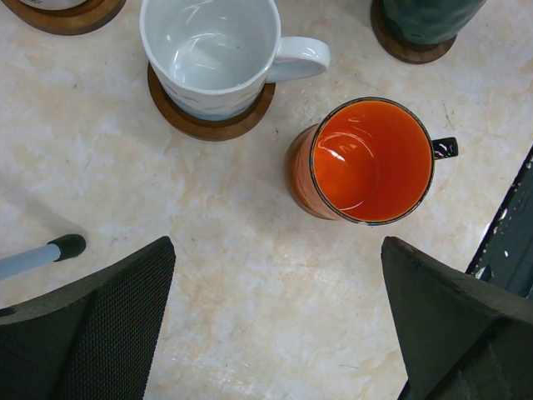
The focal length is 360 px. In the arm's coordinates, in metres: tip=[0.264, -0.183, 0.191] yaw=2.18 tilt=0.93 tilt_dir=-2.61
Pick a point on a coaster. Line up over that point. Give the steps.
Coaster: at (216, 131)
Where the gripper would land: (255, 233)
Error right in the picture ≈ -0.035 m
Error up in the picture ≈ 0.088 m
Picture right, in the arm's axes = (cos(yaw), sin(yaw)) = (cos(2.18), sin(2.18)) = (-0.572, 0.820)
Picture up, in the arm's axes = (-sin(yaw), cos(yaw)) = (-0.820, -0.572)
Move = error right × picture right + error up × picture up = -0.035 × (-0.572, 0.820) + 0.088 × (-0.820, -0.572) = (-0.052, -0.079) m
Target = tip + move = (0.264, -0.183) + (-0.052, -0.079) = (0.212, -0.262) m
Distance to move = √((-0.052)² + (-0.079)²) = 0.095 m
Lined up already (within 0.02 m)? 0.095 ≥ 0.02, so no
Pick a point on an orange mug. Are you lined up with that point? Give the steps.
Orange mug: at (361, 157)
Where the gripper would land: (255, 233)
Error right in the picture ≈ 0.095 m
Error up in the picture ≈ 0.068 m
Picture right, in the arm's axes = (cos(yaw), sin(yaw)) = (cos(2.18), sin(2.18)) = (-0.572, 0.820)
Picture up, in the arm's axes = (-sin(yaw), cos(yaw)) = (-0.820, -0.572)
Move = error right × picture right + error up × picture up = 0.095 × (-0.572, 0.820) + 0.068 × (-0.820, -0.572) = (-0.110, 0.039) m
Target = tip + move = (0.264, -0.183) + (-0.110, 0.039) = (0.154, -0.144) m
Distance to move = √((-0.110)² + 0.039²) = 0.117 m
Lined up (within 0.02 m)? 0.117 ≥ 0.02, so no
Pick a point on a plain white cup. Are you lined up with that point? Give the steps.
Plain white cup: at (216, 46)
Where the gripper would land: (255, 233)
Error right in the picture ≈ -0.037 m
Error up in the picture ≈ 0.162 m
Picture right, in the arm's axes = (cos(yaw), sin(yaw)) = (cos(2.18), sin(2.18)) = (-0.572, 0.820)
Picture up, in the arm's axes = (-sin(yaw), cos(yaw)) = (-0.820, -0.572)
Move = error right × picture right + error up × picture up = -0.037 × (-0.572, 0.820) + 0.162 × (-0.820, -0.572) = (-0.112, -0.123) m
Target = tip + move = (0.264, -0.183) + (-0.112, -0.123) = (0.152, -0.306) m
Distance to move = √((-0.112)² + (-0.123)²) = 0.166 m
Lined up (within 0.02 m)? 0.166 ≥ 0.02, so no
